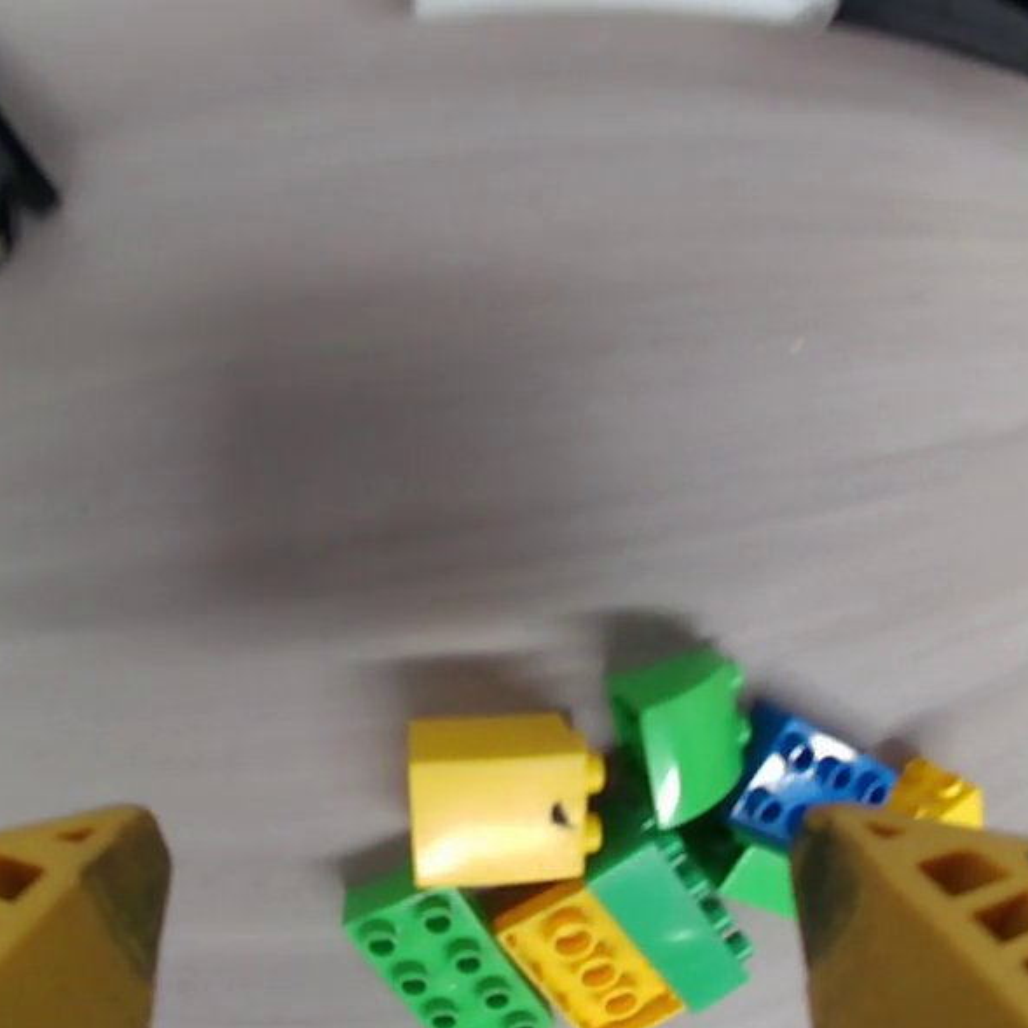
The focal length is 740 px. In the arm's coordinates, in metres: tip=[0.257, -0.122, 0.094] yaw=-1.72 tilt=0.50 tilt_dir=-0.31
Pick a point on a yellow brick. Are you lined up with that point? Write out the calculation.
Yellow brick: pixel (496, 800)
Where the gripper would land: (445, 724)
Error right in the picture ≈ 0.010 m
Error up in the picture ≈ -0.014 m
Picture right, in the arm's axes = (cos(yaw), sin(yaw)) = (cos(-1.72), sin(-1.72)) = (-0.149, -0.989)
Picture up, in the arm's axes = (-sin(yaw), cos(yaw)) = (0.989, -0.149)
Move = error right · picture right + error up · picture up = 0.010 · (-0.149, -0.989) + (-0.014) · (0.989, -0.149) = (-0.015, -0.008) m
New position = tip + move = (0.257, -0.122) + (-0.015, -0.008) = (0.242, -0.130) m
Length of the move = √((-0.015)² + (-0.008)²) = 0.017 m
Lined up (within 0.02 m)? 0.017 < 0.02, so yes
